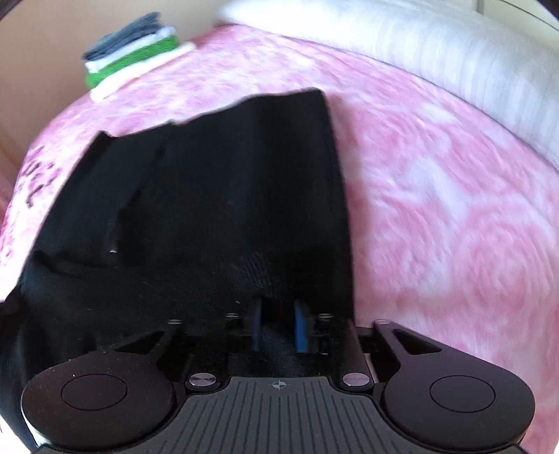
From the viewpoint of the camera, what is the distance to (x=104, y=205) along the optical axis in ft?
0.850

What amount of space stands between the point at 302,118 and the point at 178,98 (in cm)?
30.7

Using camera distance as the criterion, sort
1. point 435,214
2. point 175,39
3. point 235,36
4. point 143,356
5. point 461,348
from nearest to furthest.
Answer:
point 143,356 → point 461,348 → point 435,214 → point 175,39 → point 235,36

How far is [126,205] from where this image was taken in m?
0.238

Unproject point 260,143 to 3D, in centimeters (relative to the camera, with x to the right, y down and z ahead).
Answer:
(-1.9, -10.2, 24.8)

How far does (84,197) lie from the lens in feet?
0.914

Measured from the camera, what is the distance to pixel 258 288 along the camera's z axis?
0.491 ft

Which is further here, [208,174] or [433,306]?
[208,174]

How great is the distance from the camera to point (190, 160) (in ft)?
0.884

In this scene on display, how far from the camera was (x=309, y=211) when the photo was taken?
0.656ft

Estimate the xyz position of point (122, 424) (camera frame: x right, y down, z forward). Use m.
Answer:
(-0.033, 0.038, 0.038)

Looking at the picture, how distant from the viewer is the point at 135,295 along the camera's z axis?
0.165 metres

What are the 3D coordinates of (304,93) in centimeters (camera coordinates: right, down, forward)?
(3.2, -19.6, 29.8)

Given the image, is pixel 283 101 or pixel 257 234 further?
pixel 283 101

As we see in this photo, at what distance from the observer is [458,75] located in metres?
0.246

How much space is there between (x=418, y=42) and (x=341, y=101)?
0.183m

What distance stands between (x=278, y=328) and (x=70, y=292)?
181mm

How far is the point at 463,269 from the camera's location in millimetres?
166

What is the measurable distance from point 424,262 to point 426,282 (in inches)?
0.66

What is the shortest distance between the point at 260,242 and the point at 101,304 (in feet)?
0.429

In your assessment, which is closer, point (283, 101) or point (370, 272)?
point (370, 272)

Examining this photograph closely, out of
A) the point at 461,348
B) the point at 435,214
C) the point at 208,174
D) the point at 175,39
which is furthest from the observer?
the point at 175,39

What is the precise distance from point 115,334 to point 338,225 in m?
0.183
